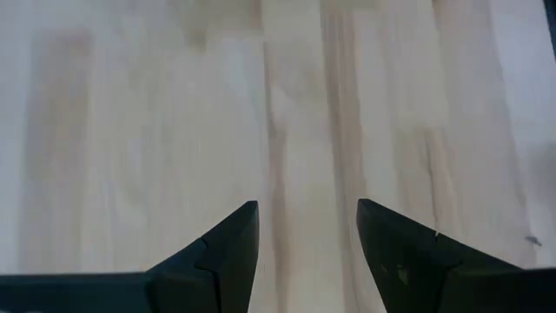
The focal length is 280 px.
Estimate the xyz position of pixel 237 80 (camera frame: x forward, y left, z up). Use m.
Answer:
(0.221, 0.034, 0.062)

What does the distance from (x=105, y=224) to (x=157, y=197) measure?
4.2 centimetres

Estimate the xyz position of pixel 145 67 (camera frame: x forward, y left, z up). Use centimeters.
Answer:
(22.3, 10.7, 7.4)

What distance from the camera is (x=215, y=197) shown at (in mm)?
207

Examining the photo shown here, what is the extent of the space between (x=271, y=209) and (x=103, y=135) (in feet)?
0.461

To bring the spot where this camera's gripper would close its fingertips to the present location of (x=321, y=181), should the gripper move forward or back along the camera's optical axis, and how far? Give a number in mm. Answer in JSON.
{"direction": "forward", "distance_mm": 99}

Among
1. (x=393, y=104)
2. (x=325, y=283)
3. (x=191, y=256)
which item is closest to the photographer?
(x=191, y=256)

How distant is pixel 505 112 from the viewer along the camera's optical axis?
0.217 m

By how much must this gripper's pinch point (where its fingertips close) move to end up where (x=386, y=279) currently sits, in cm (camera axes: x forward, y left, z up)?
(-2.6, -2.1, -1.7)

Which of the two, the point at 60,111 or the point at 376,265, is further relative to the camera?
the point at 60,111

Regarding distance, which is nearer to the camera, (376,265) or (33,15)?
(376,265)

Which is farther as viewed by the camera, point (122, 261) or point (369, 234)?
point (122, 261)

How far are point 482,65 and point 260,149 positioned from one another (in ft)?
0.622

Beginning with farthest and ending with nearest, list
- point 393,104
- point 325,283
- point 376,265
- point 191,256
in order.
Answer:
1. point 393,104
2. point 325,283
3. point 376,265
4. point 191,256

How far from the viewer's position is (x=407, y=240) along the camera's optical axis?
0.071 metres

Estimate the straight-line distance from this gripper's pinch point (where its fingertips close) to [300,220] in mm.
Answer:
98

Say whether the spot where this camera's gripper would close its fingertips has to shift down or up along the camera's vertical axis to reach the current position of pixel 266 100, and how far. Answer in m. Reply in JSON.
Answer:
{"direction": "up", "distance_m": 0.065}

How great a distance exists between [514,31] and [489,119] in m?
0.079

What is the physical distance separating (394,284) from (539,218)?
0.203 meters

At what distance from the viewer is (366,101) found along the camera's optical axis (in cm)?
21.8

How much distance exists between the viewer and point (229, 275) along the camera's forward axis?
0.218 feet

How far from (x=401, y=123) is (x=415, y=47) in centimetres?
6.6

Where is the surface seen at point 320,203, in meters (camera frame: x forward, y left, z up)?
(0.206, -0.029, -0.032)

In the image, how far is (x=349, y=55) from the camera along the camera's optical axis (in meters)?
0.224

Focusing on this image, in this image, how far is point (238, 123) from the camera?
0.707ft

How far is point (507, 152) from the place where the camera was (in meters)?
0.212

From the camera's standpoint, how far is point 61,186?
208 mm
